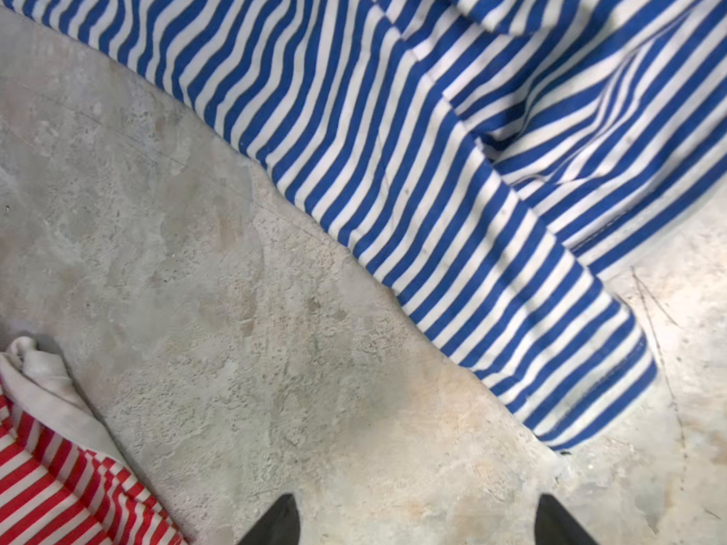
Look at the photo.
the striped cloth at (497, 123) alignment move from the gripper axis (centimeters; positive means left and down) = (-3.4, -8.3)
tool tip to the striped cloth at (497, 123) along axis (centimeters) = 9.6
